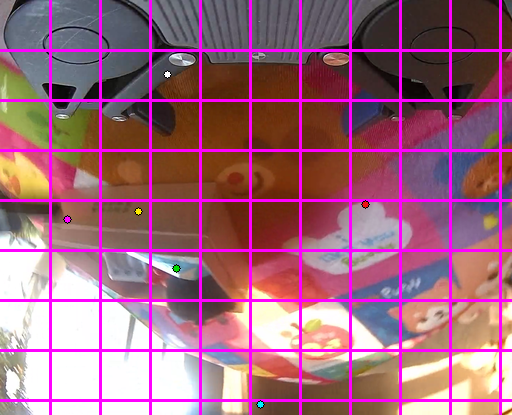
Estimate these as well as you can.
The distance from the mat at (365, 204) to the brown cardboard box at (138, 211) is 21 cm.
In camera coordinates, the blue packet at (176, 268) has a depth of 22 cm.
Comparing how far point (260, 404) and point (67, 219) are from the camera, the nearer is point (67, 219).
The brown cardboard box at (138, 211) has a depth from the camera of 21 cm.
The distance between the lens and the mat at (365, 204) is 23 cm.
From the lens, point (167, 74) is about 7 cm away.
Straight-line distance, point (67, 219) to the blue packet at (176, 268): 13 cm.
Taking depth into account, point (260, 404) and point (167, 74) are 130 cm apart.
